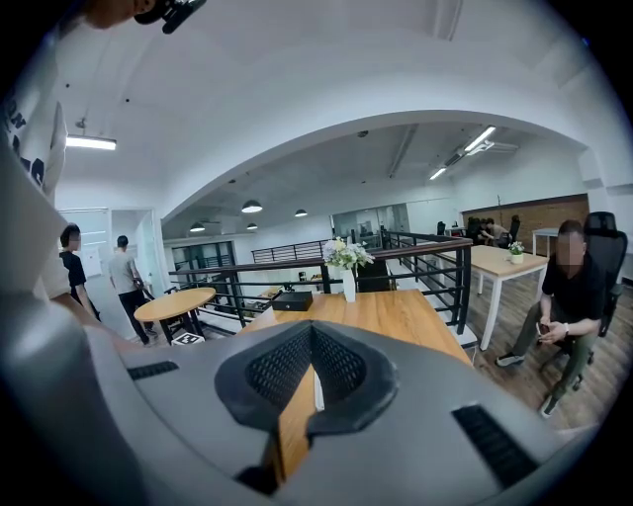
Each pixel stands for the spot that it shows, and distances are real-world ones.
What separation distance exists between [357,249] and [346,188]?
246.02 inches

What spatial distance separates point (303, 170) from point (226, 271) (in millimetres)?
4254

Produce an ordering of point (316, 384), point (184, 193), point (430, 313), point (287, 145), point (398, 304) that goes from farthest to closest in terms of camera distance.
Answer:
1. point (184, 193)
2. point (287, 145)
3. point (398, 304)
4. point (430, 313)
5. point (316, 384)

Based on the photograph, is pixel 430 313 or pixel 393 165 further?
pixel 393 165

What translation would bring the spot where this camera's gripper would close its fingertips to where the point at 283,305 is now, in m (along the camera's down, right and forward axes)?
(0.312, -0.185, 0.808)

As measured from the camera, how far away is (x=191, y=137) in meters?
1.804

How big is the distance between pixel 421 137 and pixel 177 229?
27.951ft

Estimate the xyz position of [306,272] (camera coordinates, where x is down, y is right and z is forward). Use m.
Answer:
(1.130, -0.350, 7.215)

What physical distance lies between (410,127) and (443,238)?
3.023 m

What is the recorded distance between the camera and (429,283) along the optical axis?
2.026 meters

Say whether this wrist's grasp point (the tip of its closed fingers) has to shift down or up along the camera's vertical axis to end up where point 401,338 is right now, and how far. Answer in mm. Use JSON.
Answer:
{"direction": "down", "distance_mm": 304}

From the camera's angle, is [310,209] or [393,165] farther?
[310,209]

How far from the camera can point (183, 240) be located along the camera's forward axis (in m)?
4.566

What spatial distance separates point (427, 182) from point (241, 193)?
25.516 feet

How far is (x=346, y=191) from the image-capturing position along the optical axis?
20.775 feet

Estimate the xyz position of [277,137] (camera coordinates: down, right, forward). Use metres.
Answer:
(-1.128, -0.362, 1.283)

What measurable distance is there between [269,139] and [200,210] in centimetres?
581.4

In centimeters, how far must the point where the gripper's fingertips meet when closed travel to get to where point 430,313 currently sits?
79.2

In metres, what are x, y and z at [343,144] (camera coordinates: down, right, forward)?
(-2.849, 0.830, 3.539)

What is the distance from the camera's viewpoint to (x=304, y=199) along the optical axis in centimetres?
695.4

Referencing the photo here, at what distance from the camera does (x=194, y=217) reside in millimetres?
5020

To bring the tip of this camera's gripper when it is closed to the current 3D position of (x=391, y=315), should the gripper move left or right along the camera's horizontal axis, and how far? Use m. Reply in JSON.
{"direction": "right", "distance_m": 0.401}

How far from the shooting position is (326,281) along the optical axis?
1367 millimetres

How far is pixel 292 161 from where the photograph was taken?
4.102 m

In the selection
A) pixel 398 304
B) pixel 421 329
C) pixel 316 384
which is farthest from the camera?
pixel 398 304

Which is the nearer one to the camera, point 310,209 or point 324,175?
point 324,175

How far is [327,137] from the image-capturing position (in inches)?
49.59
